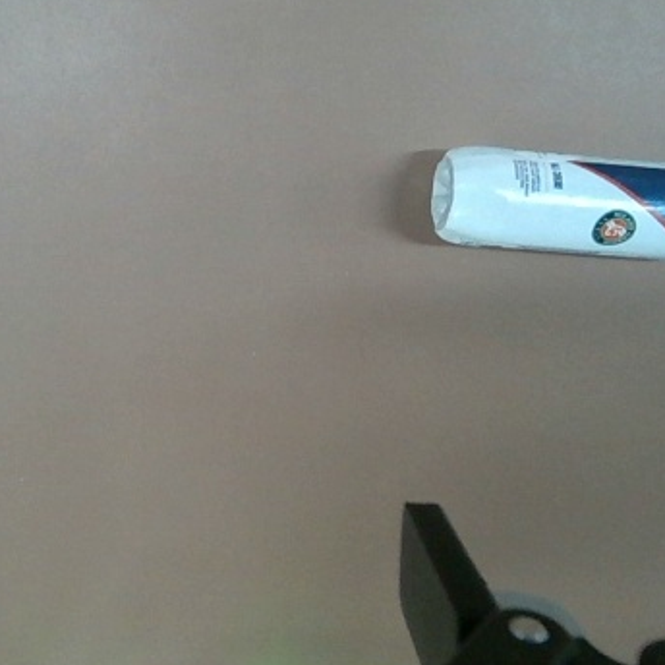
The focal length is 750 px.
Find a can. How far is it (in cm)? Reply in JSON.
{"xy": [519, 200], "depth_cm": 53.9}
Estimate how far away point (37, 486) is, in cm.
66.8
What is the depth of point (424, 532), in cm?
13.6
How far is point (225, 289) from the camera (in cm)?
62.9
